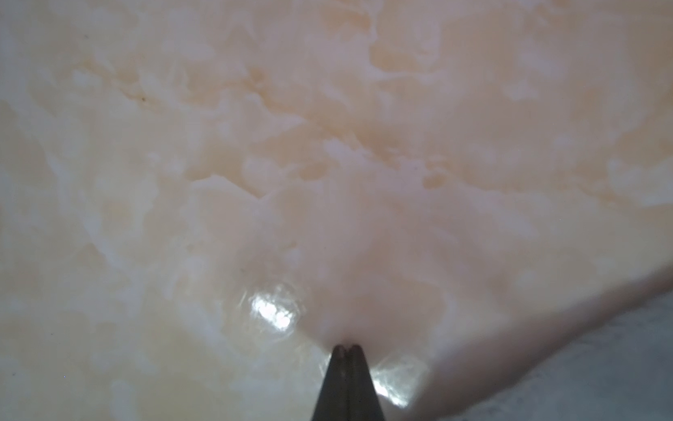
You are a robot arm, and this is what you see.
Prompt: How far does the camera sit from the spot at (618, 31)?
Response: 6.8 cm

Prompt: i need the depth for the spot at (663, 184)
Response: 7.2 cm

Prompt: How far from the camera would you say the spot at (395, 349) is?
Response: 9.4 cm

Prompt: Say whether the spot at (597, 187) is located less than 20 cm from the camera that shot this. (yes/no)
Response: yes

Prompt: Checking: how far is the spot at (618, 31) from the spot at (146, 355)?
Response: 18.6 cm

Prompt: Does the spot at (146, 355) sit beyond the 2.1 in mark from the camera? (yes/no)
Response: yes

